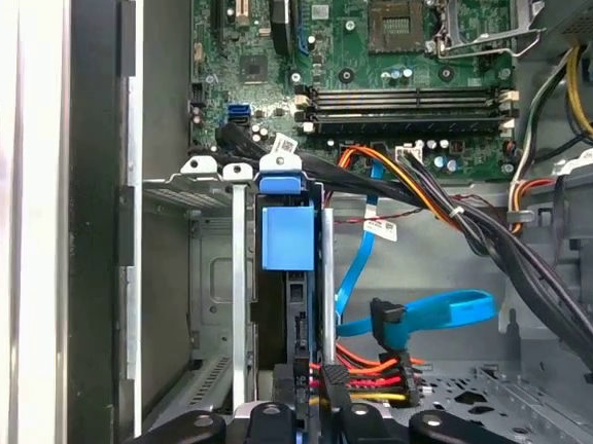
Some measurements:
Point 514,358 is how far from point 424,366 in cm? Answer in JSON.
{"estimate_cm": 6.9}
How far back from the lens is point 497,231 in cm? Answer in JSON.
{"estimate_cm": 24.0}
Distance between point 497,231 and point 262,282 please
Answer in cm. Answer in JSON.
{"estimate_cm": 14.9}
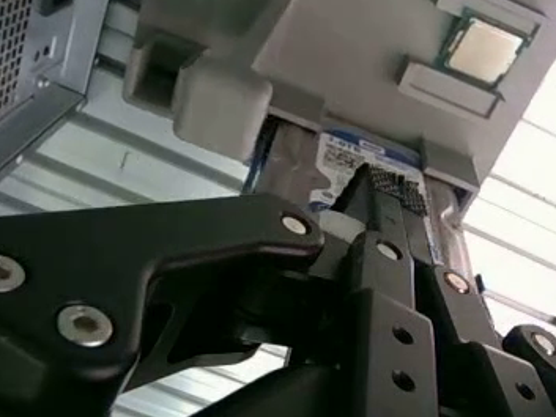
Point 52,370 is how far from point 188,194 in cm? Answer in JSON.
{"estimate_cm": 34.8}
How far back from the lens is point 514,181 in cm? Answer in JSON.
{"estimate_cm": 37.7}
Distance between point 14,329 and point 303,164 please
Answer in cm. Answer in JSON.
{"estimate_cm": 23.3}
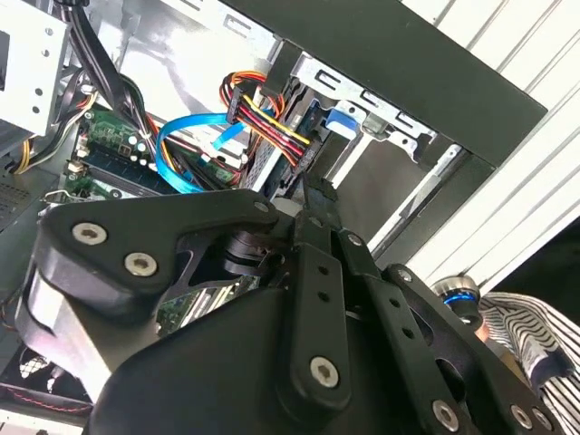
Point 376,72 is how far from point 149,282 in cm? Answer in JSON.
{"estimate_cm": 13.9}
How far back from the lens is point 376,72 in cm? Answer in JSON.
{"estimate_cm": 16.3}
Distance between point 37,343 and point 56,248 please
Answer in cm. Answer in JSON.
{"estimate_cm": 2.5}
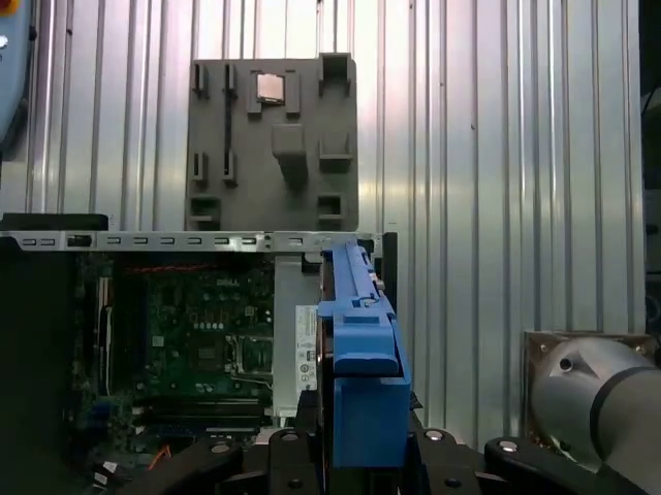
Point 32,117 is how far from point 611,144 in cm? Answer in JSON.
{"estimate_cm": 74.0}
How far back from the lens is point 436,287 in cm? Answer in JSON.
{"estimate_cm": 51.0}
Distance between point 39,94 and point 596,362 please
Answer in cm. Answer in JSON.
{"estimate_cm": 73.6}
